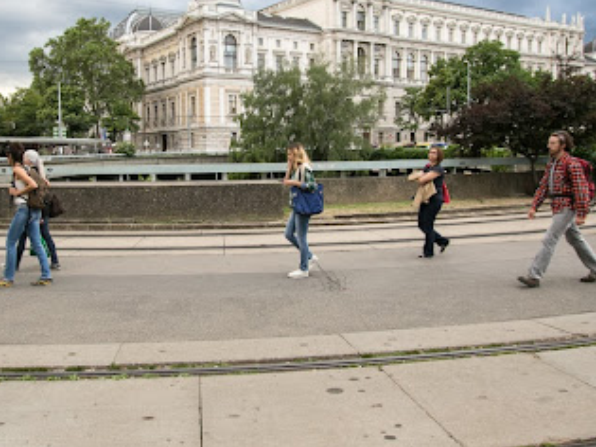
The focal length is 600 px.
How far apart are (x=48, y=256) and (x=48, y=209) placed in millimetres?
711

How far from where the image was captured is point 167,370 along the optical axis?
16.0 ft

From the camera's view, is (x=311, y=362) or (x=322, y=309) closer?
(x=311, y=362)

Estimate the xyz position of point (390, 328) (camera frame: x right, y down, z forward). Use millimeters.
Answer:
(878, 1008, 6083)

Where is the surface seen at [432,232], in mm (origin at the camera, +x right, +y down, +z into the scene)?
(2073, 104, 9737)

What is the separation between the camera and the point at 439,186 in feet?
33.5

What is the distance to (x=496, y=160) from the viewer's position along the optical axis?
20.5 metres

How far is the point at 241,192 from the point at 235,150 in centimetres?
1611

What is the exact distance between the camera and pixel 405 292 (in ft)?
24.6

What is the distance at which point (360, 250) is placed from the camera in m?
10.6

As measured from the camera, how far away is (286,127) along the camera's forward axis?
27.4 metres

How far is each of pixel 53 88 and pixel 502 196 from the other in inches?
2483

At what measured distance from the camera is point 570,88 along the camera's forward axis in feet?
63.6

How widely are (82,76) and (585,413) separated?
243 ft

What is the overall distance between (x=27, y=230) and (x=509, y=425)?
21.0 feet

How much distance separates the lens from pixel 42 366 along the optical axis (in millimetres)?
4859

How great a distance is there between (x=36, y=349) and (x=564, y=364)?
4.48 meters

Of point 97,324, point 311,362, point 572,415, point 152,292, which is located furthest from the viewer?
point 152,292

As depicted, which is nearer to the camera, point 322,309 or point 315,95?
point 322,309

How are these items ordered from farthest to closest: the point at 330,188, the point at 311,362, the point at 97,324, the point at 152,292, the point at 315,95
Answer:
1. the point at 315,95
2. the point at 330,188
3. the point at 152,292
4. the point at 97,324
5. the point at 311,362

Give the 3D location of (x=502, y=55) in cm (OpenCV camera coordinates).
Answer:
(2518, -2108, 7606)

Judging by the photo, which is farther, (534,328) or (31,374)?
(534,328)

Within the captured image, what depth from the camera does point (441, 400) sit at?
14.4 ft
